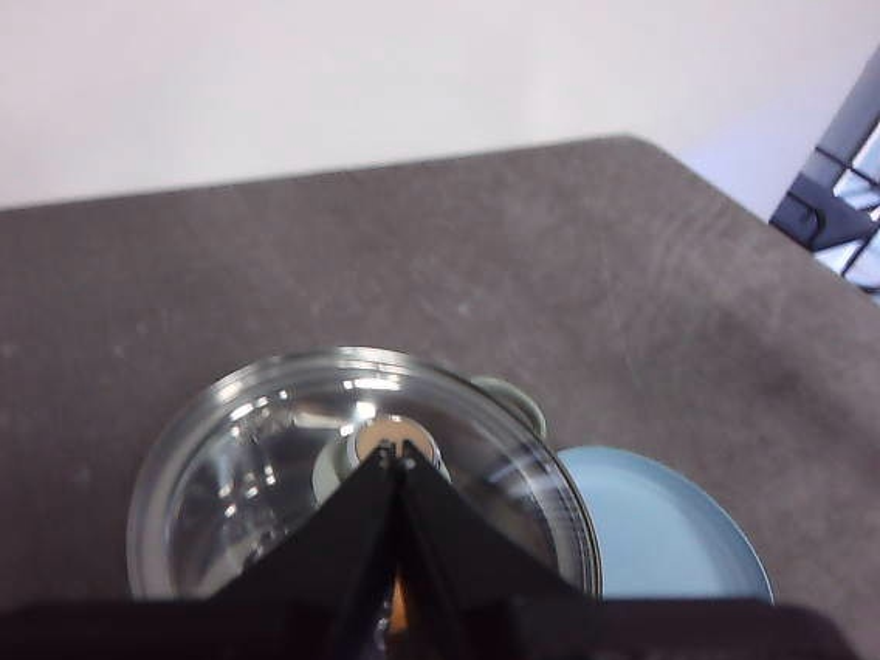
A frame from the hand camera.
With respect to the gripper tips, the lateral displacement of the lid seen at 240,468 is 8.8 cm to the left.
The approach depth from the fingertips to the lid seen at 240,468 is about 23.0 cm.
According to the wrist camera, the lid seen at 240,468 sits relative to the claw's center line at 14.6 cm down.
